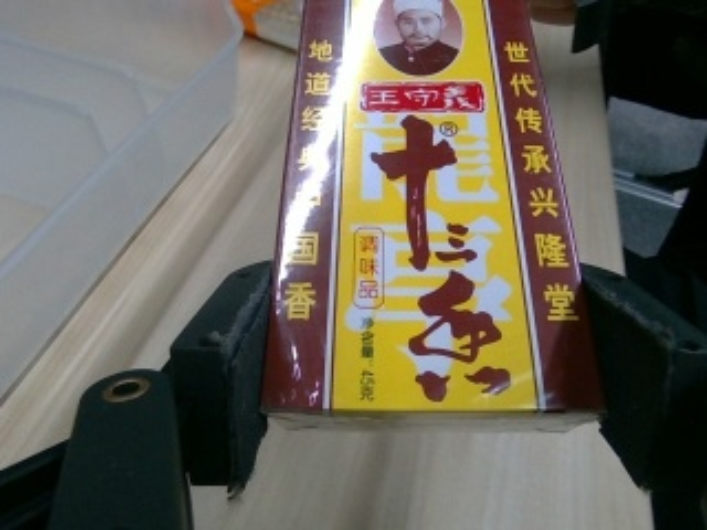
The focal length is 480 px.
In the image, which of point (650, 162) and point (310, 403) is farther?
point (650, 162)

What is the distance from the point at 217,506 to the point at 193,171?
6.15 inches

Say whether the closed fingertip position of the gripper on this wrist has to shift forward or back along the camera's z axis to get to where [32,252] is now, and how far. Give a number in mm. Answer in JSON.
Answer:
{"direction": "forward", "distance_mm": 30}

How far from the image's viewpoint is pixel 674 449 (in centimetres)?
6.1

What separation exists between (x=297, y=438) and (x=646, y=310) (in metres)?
0.128

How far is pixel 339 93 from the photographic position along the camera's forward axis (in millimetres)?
97

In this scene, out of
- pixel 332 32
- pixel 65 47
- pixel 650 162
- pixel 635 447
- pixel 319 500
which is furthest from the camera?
pixel 650 162

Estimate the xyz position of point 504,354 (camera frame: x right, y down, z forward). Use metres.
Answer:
(0.024, 0.014, 0.074)

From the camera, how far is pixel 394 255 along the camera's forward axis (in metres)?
0.082

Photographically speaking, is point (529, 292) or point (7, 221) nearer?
point (529, 292)

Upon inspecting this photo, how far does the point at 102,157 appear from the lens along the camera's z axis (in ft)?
0.578

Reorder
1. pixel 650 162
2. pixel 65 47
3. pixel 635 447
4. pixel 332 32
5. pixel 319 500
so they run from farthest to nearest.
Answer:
pixel 650 162 → pixel 65 47 → pixel 319 500 → pixel 332 32 → pixel 635 447

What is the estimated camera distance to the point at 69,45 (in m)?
0.295

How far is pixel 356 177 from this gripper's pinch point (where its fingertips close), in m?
0.037

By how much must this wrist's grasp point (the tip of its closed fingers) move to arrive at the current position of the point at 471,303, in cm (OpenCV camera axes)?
(0.3, -0.1, -3.5)

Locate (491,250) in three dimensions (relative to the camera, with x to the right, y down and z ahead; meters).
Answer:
(0.024, -0.002, 0.082)

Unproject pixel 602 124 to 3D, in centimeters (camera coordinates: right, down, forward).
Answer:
(16.9, -9.6, 31.6)

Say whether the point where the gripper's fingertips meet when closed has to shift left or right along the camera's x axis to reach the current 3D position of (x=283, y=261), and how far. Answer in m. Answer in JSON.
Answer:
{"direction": "left", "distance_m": 0.028}

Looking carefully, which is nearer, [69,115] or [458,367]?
[458,367]

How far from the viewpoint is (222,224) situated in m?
0.221

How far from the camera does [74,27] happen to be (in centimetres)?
30.8

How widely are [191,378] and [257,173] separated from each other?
193 millimetres

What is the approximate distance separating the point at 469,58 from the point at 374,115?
26 mm

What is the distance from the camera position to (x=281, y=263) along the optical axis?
0.083m

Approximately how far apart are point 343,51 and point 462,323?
0.064 m

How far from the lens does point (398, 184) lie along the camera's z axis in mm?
88
